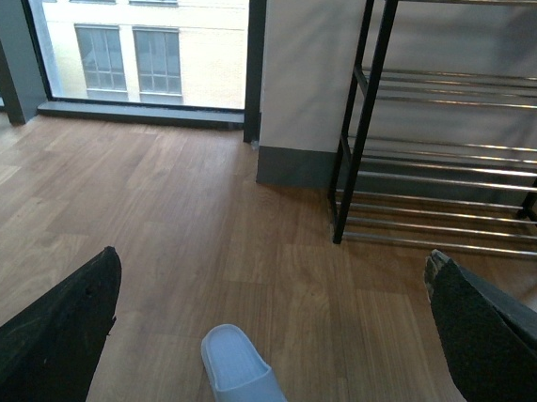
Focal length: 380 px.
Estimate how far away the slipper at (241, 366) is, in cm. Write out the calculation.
Physical size ~ 8.8 cm
Endpoints: (209, 378), (262, 360)
Size in pixels = sqrt((262 - 209)**2 + (378 - 360)**2) = 56 px
Depth = focal length * physical size / size in pixels = 380 * 8.8 / 56 = 59.7 cm
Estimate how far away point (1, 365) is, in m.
0.060
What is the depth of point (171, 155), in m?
1.219
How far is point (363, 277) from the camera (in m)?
0.767
